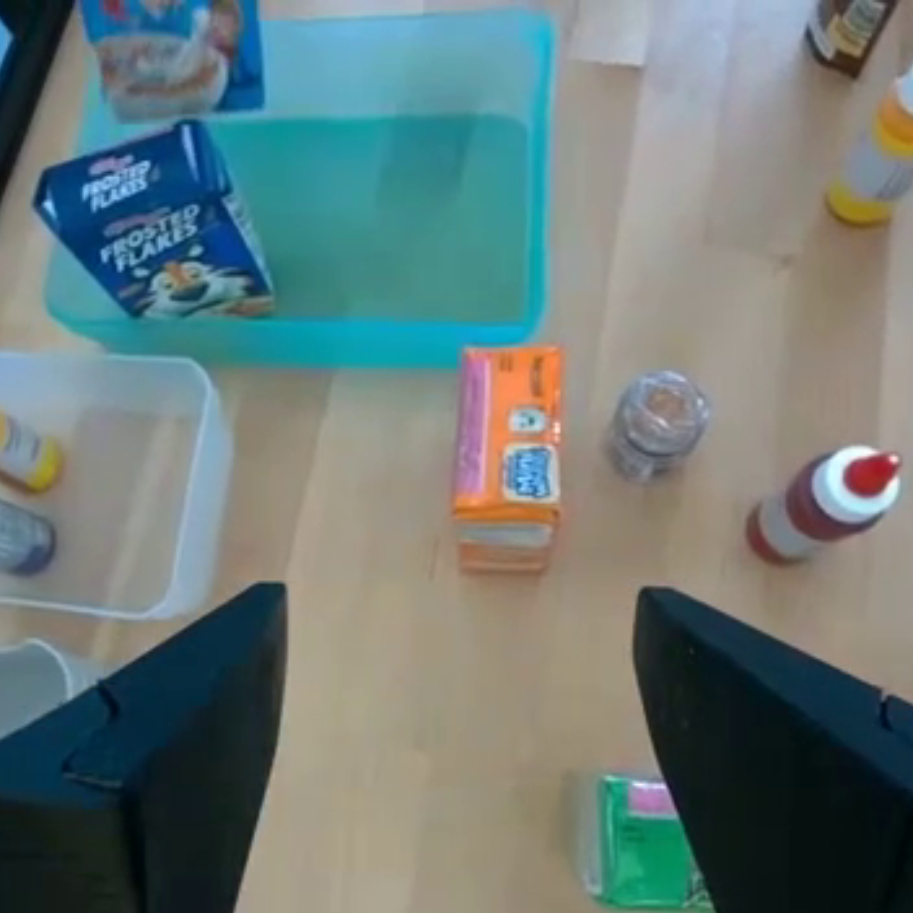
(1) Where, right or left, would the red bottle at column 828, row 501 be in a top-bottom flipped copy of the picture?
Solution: Right
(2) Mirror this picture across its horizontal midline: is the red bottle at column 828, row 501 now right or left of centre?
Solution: Right
